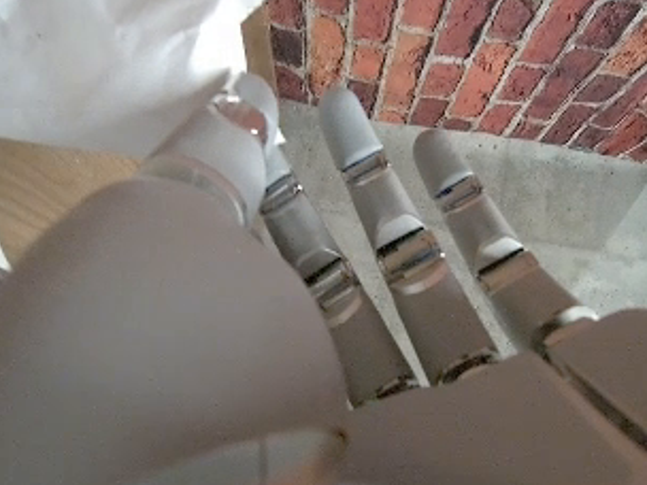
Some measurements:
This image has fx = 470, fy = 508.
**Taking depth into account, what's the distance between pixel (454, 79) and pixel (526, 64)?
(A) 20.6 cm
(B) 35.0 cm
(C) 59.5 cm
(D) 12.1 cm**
(D)

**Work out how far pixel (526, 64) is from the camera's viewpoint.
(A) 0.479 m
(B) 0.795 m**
(B)

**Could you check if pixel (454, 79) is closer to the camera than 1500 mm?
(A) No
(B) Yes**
(B)

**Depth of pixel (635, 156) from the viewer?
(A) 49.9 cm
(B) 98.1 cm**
(B)

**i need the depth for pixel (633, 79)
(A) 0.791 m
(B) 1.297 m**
(A)

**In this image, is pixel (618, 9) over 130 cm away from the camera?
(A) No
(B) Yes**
(A)

